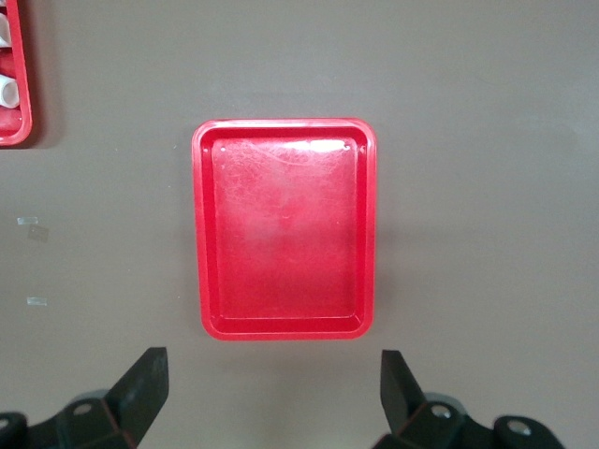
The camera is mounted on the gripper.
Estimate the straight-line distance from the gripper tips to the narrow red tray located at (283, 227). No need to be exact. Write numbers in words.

forty centimetres

